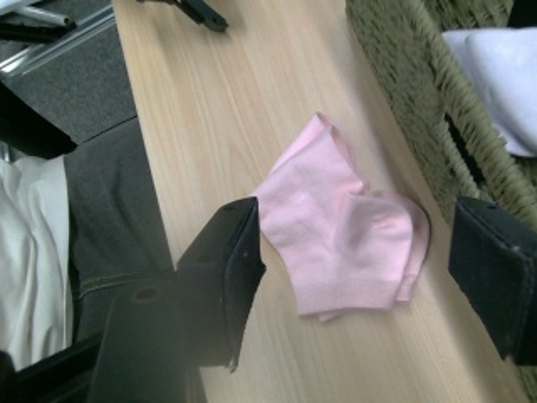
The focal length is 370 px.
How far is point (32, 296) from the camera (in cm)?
31.9
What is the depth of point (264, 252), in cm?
26.3
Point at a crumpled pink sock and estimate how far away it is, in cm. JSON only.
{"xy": [338, 227], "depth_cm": 25.2}
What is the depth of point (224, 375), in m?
0.25
